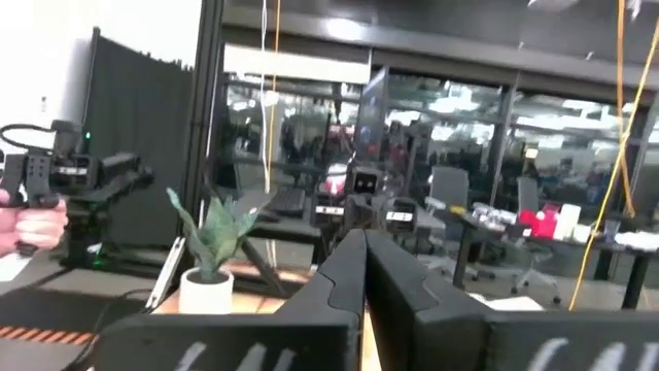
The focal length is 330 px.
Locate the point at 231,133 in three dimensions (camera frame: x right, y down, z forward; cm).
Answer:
(-119.0, -59.3, 374.9)

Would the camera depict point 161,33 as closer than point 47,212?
No

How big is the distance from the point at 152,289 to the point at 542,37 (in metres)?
4.103

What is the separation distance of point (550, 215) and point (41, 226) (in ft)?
9.109

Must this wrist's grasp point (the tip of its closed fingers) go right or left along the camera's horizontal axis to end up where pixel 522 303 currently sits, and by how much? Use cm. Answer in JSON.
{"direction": "right", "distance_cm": 22.3}

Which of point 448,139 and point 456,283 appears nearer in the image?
point 456,283

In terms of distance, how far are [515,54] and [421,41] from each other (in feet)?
3.241

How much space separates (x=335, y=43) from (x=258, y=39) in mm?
822

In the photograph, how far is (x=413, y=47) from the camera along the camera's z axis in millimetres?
3503

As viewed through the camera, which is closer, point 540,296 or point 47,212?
point 47,212

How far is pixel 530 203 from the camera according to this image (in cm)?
340.0

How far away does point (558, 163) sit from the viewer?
12.132ft

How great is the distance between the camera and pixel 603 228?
2545 mm

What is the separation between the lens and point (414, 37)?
348.3cm

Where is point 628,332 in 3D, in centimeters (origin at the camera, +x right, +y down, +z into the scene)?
(3.0, 1.5, 3.4)

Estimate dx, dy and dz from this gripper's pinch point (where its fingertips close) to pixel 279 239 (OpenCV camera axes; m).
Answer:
(-0.207, 0.166, 1.037)

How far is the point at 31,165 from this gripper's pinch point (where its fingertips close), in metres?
0.600

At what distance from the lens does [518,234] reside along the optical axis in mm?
2375

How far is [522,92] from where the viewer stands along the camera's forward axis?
11.881ft

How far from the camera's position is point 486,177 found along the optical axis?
3.799 metres

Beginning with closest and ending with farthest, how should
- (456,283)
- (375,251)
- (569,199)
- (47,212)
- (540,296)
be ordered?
1. (375,251)
2. (47,212)
3. (456,283)
4. (540,296)
5. (569,199)

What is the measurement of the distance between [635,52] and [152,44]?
15.887 ft

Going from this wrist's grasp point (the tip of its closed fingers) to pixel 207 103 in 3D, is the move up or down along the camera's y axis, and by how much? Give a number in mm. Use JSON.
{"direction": "up", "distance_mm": 197}

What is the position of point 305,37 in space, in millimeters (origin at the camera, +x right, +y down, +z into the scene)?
(-334, -1580, 3534)

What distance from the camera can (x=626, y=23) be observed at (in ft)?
11.003

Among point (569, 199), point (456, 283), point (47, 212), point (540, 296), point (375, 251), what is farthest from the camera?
point (569, 199)

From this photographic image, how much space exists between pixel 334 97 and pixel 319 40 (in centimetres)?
61.1
